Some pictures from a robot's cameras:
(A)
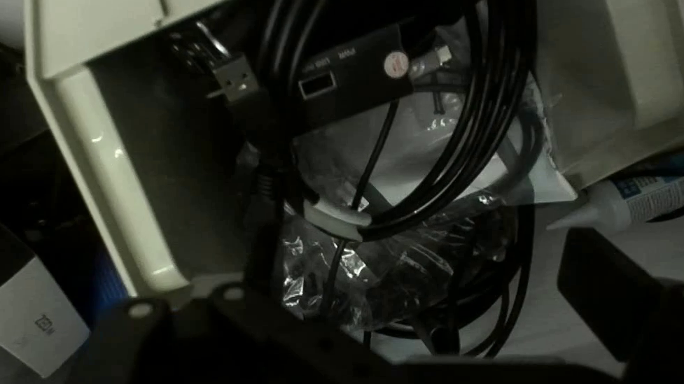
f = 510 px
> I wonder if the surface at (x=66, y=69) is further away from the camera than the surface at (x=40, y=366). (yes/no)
no
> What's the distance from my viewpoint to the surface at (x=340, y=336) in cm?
9.1
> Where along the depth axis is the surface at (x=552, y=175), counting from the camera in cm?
29.2
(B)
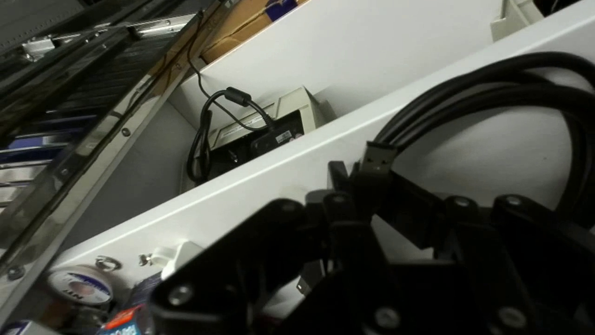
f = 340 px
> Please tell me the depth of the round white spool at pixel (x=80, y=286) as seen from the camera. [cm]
25.5
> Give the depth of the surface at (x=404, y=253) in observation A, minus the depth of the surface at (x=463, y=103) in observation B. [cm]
19.3
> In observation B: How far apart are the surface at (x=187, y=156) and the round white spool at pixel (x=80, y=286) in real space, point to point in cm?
27.8
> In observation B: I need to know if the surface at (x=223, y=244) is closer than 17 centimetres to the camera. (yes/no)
yes
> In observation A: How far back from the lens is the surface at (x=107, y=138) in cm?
18.8
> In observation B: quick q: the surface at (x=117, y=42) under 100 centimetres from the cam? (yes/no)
yes
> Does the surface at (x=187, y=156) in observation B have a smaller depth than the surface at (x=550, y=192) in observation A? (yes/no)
no
